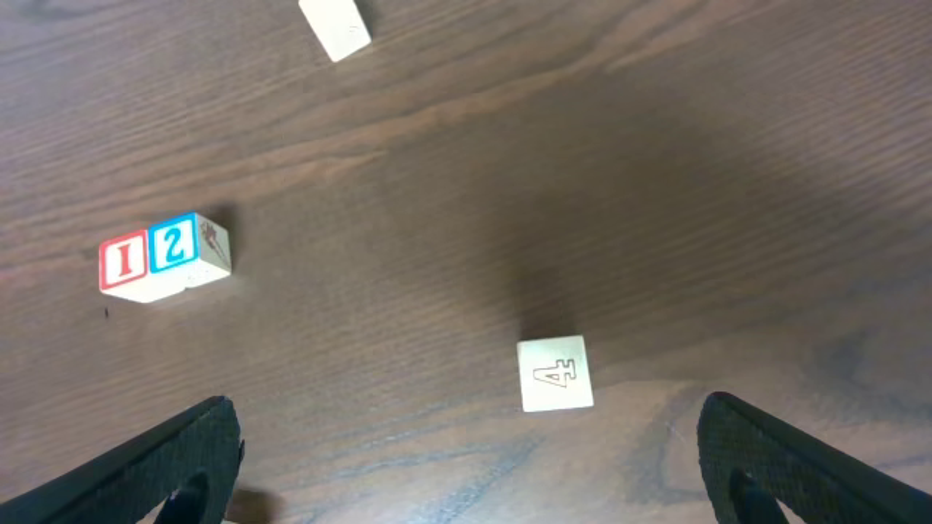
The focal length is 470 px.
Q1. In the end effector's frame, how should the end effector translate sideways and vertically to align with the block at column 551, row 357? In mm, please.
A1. Move the gripper 38 millimetres right and 53 millimetres down.

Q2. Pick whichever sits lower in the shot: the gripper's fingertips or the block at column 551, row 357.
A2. In the shot, the gripper's fingertips appear lower than the block at column 551, row 357.

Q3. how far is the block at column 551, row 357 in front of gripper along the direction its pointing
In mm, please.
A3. That'd be 99 millimetres.

